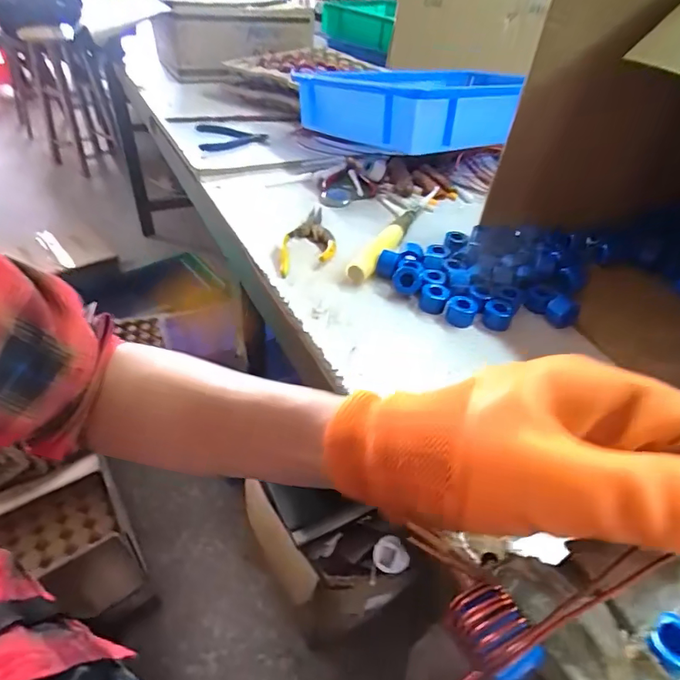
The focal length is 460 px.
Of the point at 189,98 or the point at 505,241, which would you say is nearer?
the point at 505,241

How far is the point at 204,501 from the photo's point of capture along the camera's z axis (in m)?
1.047

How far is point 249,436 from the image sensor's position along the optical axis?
0.248m

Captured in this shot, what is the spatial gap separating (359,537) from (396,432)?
1.908ft

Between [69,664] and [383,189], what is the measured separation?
1.996ft

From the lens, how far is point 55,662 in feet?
1.030

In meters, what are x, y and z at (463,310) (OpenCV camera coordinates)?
(0.117, -0.028, 0.438)

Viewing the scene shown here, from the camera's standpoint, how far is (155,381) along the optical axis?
0.301 metres

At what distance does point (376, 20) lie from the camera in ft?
4.984

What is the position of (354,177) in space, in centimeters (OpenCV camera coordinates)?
(2.2, -24.3, 68.9)

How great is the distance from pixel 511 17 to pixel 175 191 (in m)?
1.990

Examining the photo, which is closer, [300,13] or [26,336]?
[26,336]

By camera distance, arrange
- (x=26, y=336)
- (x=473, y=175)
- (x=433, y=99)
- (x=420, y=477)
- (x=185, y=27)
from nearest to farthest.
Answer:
(x=420, y=477) < (x=26, y=336) < (x=433, y=99) < (x=473, y=175) < (x=185, y=27)

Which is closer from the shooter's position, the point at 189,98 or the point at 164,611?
the point at 164,611

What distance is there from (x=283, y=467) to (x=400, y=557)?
494mm

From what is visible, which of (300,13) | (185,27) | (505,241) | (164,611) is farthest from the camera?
(300,13)

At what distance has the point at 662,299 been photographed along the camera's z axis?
0.527m

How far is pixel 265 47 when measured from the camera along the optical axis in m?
1.131

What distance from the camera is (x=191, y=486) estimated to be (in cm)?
106.4

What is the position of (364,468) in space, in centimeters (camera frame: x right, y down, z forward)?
(1.0, 5.5, 19.6)

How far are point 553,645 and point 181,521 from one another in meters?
1.000

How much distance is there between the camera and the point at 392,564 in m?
0.664

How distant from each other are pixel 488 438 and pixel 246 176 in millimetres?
611
